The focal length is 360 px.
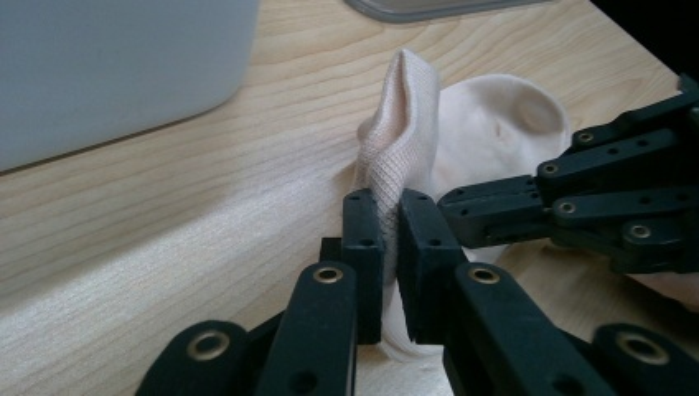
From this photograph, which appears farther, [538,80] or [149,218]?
[538,80]

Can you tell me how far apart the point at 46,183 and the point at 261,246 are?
0.07 metres

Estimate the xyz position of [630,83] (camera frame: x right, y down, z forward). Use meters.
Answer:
(0.264, -0.108, 0.334)

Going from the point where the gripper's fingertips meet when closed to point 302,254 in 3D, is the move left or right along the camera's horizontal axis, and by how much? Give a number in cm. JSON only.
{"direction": "left", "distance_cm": 2.8}

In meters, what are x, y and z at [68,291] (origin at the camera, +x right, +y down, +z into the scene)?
(-0.085, 0.028, 0.107)

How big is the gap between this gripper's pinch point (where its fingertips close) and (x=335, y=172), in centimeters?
5.6

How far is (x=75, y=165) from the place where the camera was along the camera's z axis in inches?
4.95

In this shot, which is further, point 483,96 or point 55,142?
point 483,96

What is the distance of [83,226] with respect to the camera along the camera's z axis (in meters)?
0.12

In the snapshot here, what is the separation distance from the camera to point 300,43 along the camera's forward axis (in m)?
0.20

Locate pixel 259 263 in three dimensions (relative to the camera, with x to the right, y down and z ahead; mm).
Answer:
(-33, 24, 131)

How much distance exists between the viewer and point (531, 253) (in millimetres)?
181

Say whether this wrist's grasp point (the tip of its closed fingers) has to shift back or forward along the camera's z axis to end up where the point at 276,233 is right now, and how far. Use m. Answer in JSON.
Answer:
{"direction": "forward", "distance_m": 0.026}

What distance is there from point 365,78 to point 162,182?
123mm

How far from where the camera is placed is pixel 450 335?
0.241 ft

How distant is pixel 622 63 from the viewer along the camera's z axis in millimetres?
353

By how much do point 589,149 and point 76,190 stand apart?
193 millimetres

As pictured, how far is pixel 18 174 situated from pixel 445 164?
0.17 metres

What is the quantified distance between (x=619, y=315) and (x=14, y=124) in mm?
258

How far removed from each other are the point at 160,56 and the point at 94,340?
88 mm

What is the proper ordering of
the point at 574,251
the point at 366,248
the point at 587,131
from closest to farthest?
the point at 366,248 < the point at 587,131 < the point at 574,251

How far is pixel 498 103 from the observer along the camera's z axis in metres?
0.21

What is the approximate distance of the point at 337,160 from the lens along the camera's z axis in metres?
0.17

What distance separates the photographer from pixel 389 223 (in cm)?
10.1

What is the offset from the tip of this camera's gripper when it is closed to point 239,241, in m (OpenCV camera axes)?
(-0.050, 0.009, 0.019)

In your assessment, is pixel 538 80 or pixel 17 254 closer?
pixel 17 254

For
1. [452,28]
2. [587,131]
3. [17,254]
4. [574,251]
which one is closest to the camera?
[17,254]
